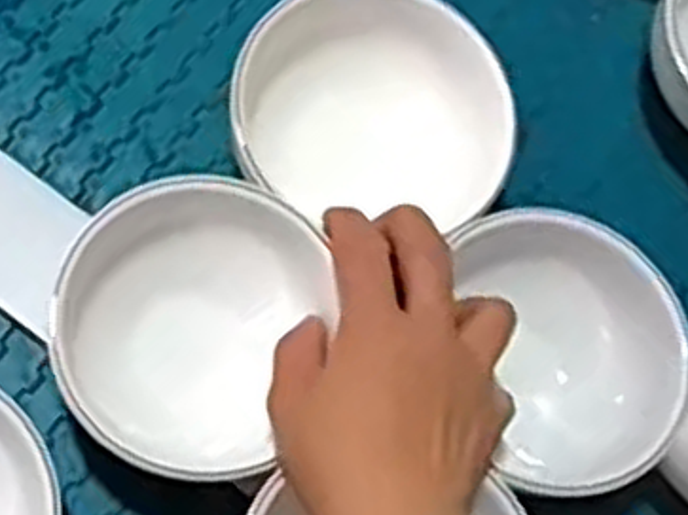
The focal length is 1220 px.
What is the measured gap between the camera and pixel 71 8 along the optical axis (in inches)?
21.67

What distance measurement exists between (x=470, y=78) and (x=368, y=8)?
5.3 centimetres

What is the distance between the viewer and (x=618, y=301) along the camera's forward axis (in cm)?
50.8

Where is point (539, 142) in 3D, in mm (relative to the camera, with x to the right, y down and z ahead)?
(86, -51, 592)

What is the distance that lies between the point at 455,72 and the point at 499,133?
32mm

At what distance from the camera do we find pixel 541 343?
520 millimetres

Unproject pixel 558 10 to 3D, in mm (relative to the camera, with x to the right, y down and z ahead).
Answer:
(96, -114, 617)

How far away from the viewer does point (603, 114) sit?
0.606 meters

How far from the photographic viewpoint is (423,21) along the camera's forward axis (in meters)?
0.540

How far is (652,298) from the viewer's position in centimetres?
50.4

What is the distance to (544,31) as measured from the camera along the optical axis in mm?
612

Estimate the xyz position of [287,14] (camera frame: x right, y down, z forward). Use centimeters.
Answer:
(-2.5, -9.9, 51.3)

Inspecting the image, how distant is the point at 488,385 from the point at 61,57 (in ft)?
0.781

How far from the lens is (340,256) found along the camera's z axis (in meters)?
0.470

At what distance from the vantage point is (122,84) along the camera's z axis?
54.4cm
